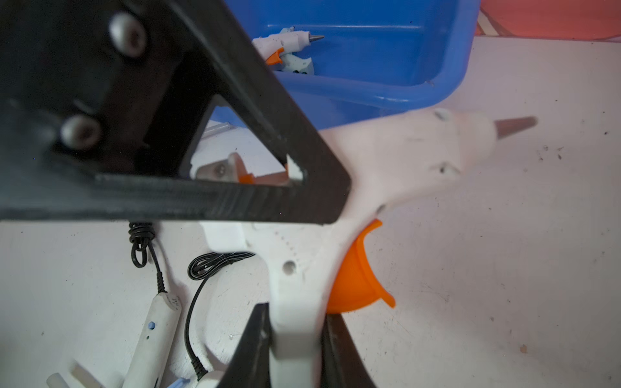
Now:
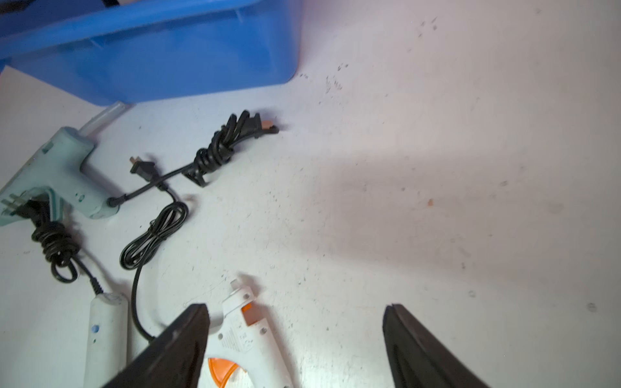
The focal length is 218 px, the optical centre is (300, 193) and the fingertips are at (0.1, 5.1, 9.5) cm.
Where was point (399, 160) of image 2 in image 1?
[493, 285]
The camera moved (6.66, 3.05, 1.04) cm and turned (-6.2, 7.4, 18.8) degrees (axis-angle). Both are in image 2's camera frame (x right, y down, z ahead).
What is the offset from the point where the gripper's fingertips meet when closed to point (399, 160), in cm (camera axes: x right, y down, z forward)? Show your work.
Same point in image 1: (493, 285)
Lens distortion: small
Corrected for the turn = (493, 285) rotated by (6.2, -7.4, -18.8) degrees = (457, 197)
Parallax in x = 457 - 399 = 58 px
Pixels from centre = 457 - 300 = 157 px
Depth = (focal length * move right - pixels from centre * move ahead) / parallax = (218 * 6.66 - 157 * 1.04) / 58 = (1451.88 - 163.28) / 58 = 1288.6 / 58 = 22.2 cm
Right of the camera ~ 10.2 cm
Down from the camera ~ -3.2 cm
From the fingertips = (right, down, depth) - fingertips = (10.2, -3.2, 22.2) - (0.1, 5.1, 9.5) = (10.1, -8.3, 12.7) cm
Would closing now pinch that exact spot? no
